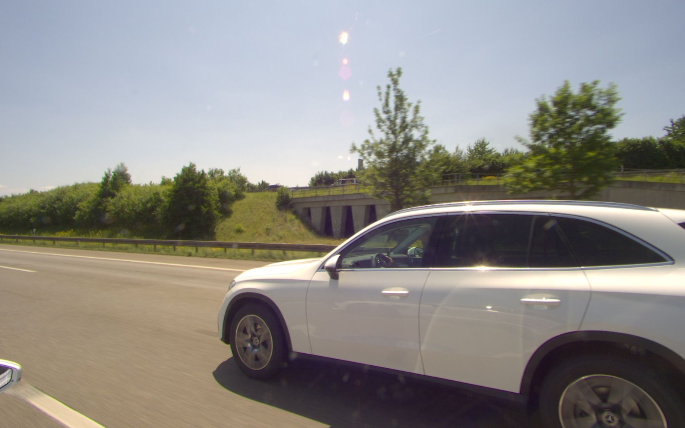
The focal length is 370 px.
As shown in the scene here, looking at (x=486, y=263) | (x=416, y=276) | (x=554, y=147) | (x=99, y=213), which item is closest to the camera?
(x=416, y=276)

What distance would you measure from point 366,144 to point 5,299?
16.3 meters

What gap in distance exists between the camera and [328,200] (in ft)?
142

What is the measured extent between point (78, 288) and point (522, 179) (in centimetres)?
1905

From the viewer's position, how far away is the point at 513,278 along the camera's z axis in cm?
289

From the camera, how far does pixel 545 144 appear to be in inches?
718

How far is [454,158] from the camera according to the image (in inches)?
1457

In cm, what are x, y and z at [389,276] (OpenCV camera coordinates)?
(38, 49, 295)

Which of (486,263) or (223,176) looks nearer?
(486,263)

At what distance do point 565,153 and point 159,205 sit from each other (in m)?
35.4

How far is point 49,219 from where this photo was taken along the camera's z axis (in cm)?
5380

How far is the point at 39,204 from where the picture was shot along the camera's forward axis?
5616 cm

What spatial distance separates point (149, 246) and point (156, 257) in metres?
5.24

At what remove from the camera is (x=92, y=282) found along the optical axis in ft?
33.5

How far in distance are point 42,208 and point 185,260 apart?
4831 cm

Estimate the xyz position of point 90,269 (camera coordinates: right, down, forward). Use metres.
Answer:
(-9.21, 1.93, 13.59)

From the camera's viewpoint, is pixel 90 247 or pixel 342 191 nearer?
pixel 90 247

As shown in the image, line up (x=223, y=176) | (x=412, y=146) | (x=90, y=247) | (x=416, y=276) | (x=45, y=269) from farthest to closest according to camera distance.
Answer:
(x=223, y=176)
(x=90, y=247)
(x=412, y=146)
(x=45, y=269)
(x=416, y=276)

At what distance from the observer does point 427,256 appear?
2.85 meters

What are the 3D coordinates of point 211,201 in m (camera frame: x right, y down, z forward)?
(-12.77, -1.17, 36.34)

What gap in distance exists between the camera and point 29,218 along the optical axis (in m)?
55.9

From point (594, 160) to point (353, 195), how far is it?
84.5 feet

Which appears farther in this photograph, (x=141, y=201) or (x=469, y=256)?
(x=141, y=201)
